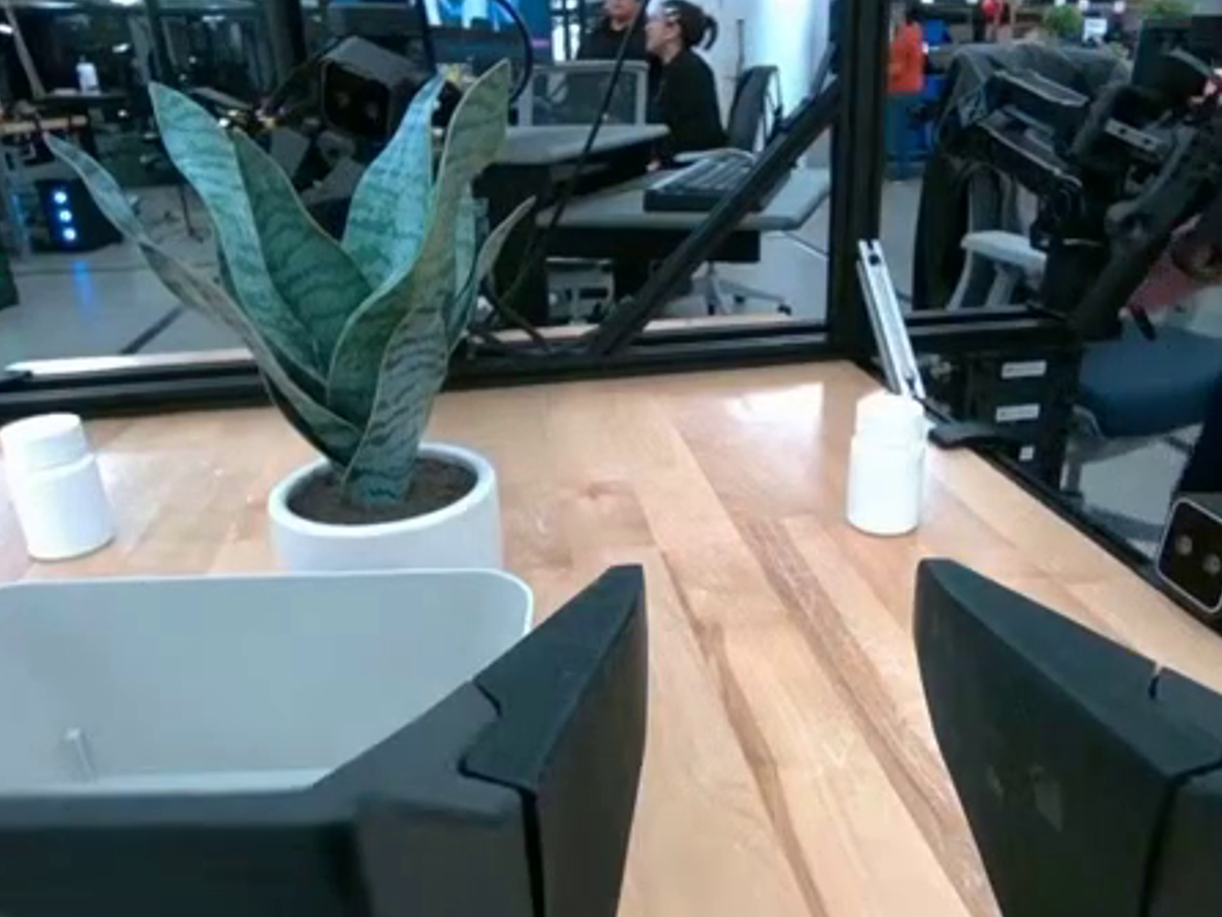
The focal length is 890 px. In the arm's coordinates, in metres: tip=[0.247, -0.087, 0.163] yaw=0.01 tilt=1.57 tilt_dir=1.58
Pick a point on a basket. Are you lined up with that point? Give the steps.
Basket: pixel (135, 660)
Spot straight below the gripper: below the image
Offset right in the image ≈ -0.202 m
Offset up in the image ≈ 0.159 m
Image right, in the arm's axes = (cos(yaw), sin(yaw)) = (cos(0.01), sin(0.01)) = (1.000, 0.010)
Image up, in the arm's axes = (-sin(yaw), cos(yaw)) = (-0.010, 1.000)
Move = offset right × image right + offset up × image up = -0.202 × (1.000, 0.010) + 0.159 × (-0.010, 1.000) = (-0.204, 0.157) m
Goal = tip + move = (0.247, -0.087) + (-0.204, 0.157) = (0.043, 0.070) m
Length of the move = √((-0.204)² + 0.157²) = 0.257 m
Lined up (within 0.02 m)? 0.257 ≥ 0.02, so no
